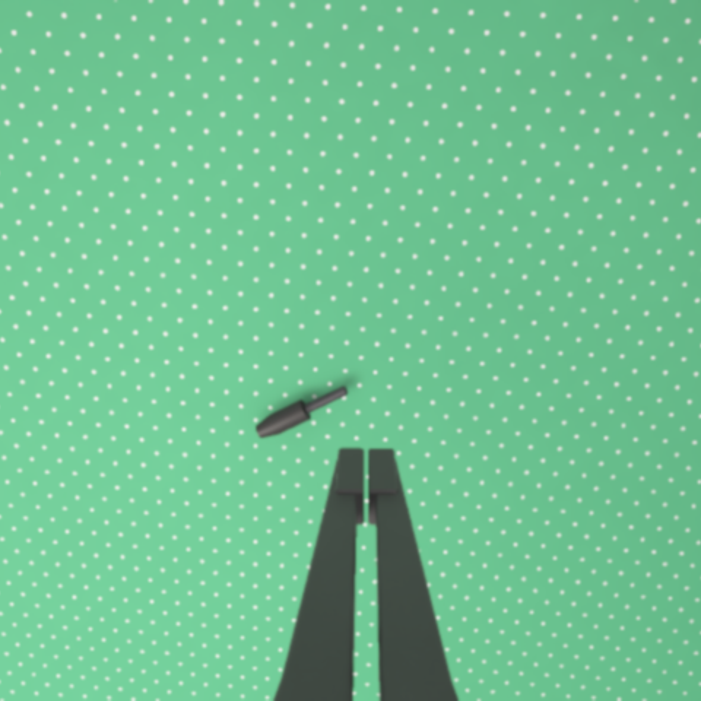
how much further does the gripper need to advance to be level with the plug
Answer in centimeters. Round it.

11 centimeters

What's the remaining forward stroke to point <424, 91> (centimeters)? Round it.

12 centimeters

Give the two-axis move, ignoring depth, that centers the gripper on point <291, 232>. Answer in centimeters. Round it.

Left by 3 centimeters; up by 2 centimeters

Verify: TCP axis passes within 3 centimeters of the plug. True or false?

False

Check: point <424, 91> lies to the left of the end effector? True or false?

False

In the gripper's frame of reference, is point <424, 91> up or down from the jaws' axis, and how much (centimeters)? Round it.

Up by 7 centimeters

